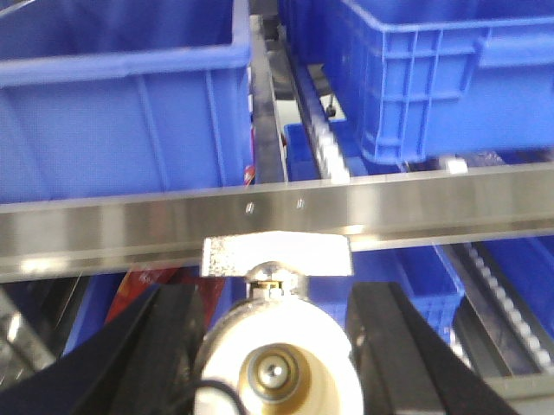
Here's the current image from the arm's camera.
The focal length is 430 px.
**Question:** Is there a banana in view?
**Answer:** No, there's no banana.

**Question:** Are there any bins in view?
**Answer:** Yes, there are bins.

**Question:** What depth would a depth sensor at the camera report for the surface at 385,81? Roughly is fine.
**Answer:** 476 mm.

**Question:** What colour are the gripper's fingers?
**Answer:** The gripper's fingers are black.

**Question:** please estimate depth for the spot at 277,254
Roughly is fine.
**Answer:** 174 mm.

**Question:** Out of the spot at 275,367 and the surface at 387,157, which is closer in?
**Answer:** The spot at 275,367.

